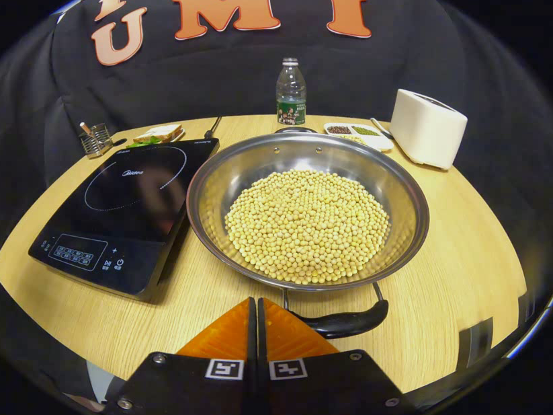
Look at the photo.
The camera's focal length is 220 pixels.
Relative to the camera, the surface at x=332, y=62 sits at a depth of 52.3 centimetres.
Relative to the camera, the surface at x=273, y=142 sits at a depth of 28.2 centimetres.
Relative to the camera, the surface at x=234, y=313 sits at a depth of 11.5 centimetres.
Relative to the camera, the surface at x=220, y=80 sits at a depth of 56.0 centimetres.
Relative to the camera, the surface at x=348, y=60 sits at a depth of 51.2 centimetres.
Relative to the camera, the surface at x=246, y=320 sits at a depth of 10.8 centimetres.
